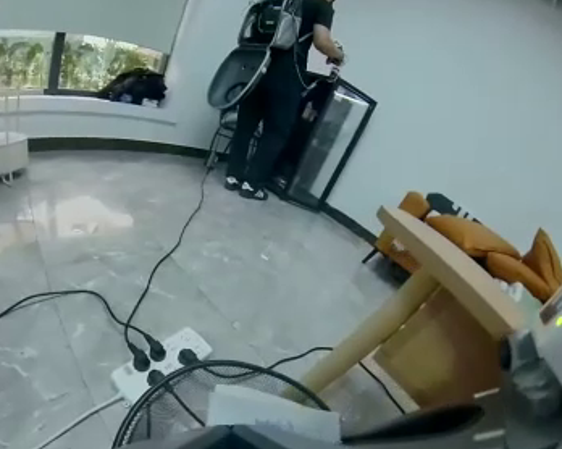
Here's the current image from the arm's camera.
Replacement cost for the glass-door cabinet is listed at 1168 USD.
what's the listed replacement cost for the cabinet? 1168 USD
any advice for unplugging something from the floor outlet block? Grip the plug body and pull it straight out, don't yank the cable.
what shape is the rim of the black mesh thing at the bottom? round, curved
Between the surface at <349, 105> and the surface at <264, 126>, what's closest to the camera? The surface at <264, 126>.
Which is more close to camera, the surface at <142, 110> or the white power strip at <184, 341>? The white power strip at <184, 341>.
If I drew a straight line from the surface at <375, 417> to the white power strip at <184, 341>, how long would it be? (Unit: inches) Roughly 22.2 inches.
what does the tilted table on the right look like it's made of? It looks like light-coloured wood.
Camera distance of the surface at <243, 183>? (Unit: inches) Roughly 67.8 inches.
